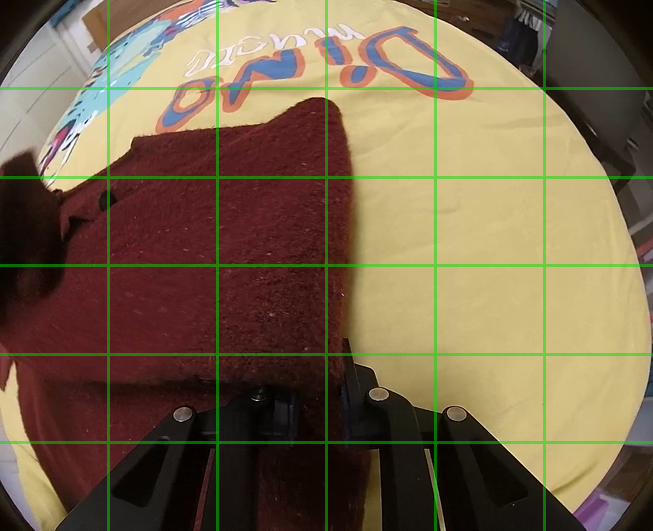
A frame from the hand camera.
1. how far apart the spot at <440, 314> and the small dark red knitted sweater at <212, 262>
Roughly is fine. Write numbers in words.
twelve centimetres
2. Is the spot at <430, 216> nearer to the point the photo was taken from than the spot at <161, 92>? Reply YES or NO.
YES
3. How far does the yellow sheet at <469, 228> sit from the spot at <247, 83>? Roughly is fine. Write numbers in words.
twenty-four centimetres
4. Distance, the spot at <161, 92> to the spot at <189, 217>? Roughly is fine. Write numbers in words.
twenty-eight centimetres
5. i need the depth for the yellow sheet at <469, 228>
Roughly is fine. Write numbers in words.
thirteen centimetres
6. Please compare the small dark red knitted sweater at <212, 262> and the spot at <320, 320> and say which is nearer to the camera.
the spot at <320, 320>
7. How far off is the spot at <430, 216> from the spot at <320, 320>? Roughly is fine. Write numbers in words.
nine centimetres
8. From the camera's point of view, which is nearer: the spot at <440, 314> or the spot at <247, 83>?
the spot at <440, 314>
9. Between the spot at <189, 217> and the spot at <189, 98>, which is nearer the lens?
the spot at <189, 217>
